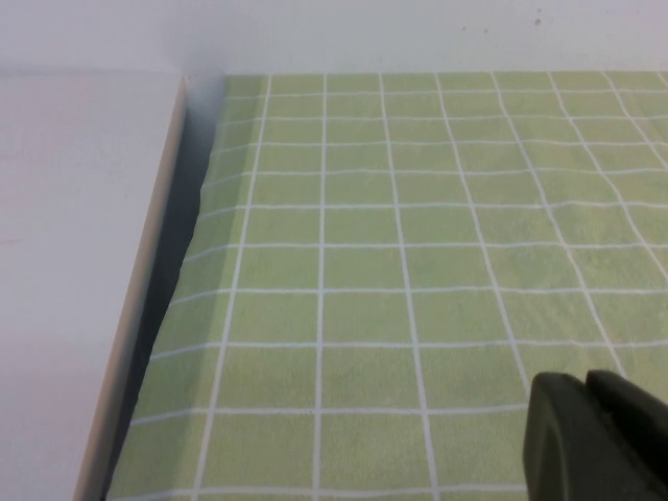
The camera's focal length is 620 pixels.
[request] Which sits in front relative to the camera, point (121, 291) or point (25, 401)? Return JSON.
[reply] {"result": "point (25, 401)"}
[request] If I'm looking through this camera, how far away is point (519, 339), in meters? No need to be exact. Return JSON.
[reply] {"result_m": 0.33}
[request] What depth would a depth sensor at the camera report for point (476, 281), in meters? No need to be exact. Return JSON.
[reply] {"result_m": 0.36}
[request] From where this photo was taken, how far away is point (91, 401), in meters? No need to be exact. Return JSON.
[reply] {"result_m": 0.30}
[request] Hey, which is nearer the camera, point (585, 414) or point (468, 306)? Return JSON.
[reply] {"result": "point (585, 414)"}
